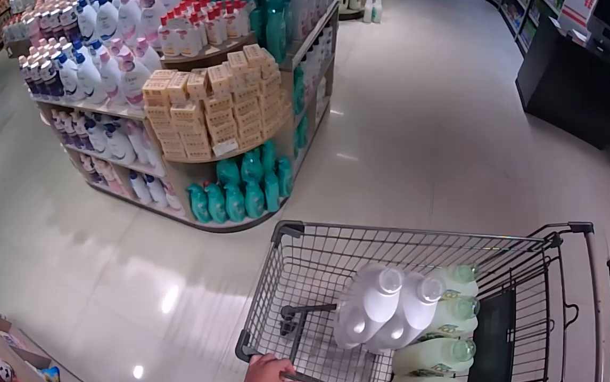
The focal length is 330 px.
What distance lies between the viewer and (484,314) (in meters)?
0.800

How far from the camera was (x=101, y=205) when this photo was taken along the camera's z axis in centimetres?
171.6

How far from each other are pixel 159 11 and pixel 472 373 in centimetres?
147.6

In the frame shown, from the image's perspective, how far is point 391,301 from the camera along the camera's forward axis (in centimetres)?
71.5

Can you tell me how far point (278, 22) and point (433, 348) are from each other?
44.17 inches

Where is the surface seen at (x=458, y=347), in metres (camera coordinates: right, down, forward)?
(0.371, 0.366, 0.652)

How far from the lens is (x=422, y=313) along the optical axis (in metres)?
0.703

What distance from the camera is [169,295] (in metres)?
1.450

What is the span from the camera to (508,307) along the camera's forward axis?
0.716m

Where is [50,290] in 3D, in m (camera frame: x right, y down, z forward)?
(-1.468, 0.561, 1.402)

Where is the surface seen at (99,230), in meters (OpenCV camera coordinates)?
(-1.185, 0.223, 1.618)

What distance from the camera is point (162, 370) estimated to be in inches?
47.87

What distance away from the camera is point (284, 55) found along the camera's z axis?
1184 mm

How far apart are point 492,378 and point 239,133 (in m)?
1.111

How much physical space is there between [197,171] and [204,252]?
46.4 centimetres

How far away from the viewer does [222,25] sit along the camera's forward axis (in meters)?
0.961
